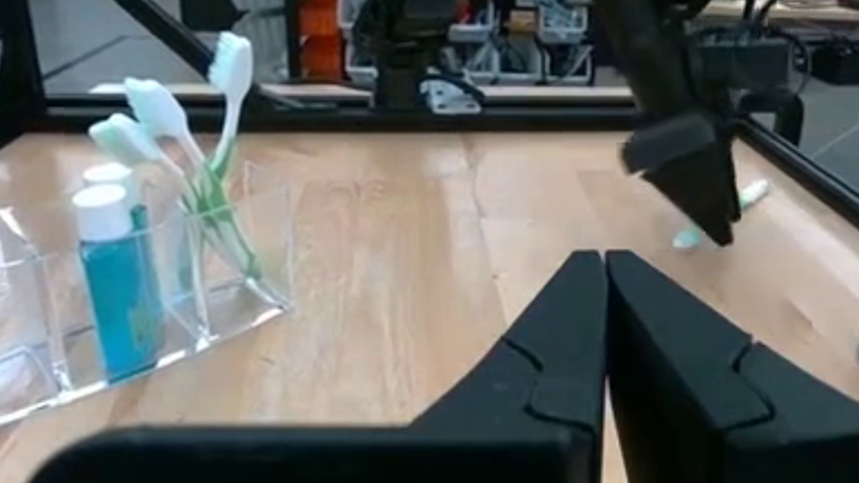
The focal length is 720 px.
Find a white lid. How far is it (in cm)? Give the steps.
Location: (99, 203)
Endpoints: (97, 185), (107, 240)
Span in the image = sqrt((107 - 97)**2 + (240 - 185)**2) = 56 px
True span ~ 2.6 cm
Distance from the camera = focal length * true span / span in the image = 720 * 2.6 / 56 = 33.4 cm
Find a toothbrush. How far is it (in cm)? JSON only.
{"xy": [159, 110], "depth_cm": 29.9}
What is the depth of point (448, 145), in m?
0.711
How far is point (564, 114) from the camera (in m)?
0.776
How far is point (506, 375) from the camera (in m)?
0.066
